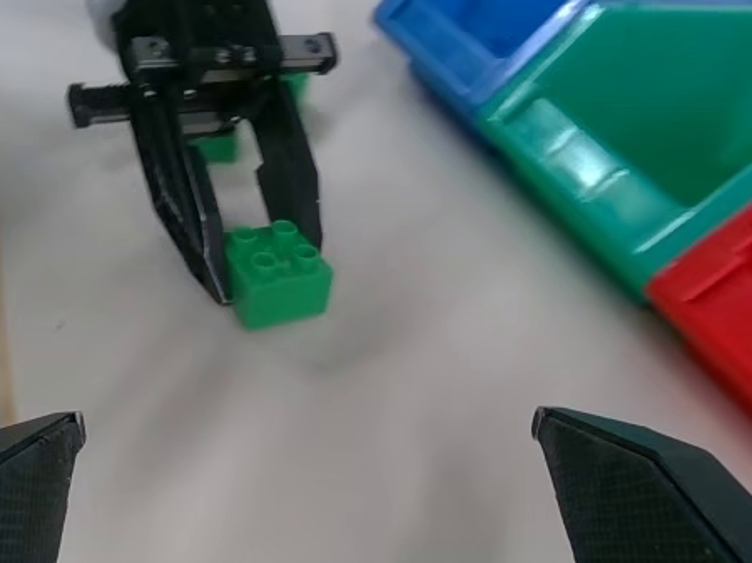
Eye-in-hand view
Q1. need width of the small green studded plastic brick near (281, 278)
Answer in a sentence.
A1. In reality, the small green studded plastic brick near (281, 278) is 3.2 cm wide.

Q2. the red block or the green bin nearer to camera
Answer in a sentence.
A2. Between the red block and the green bin, the one that comes first in depth is the red block.

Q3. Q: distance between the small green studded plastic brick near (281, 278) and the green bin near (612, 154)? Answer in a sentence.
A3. The straight-line distance between the small green studded plastic brick near (281, 278) and the green bin near (612, 154) is 14.4 cm.

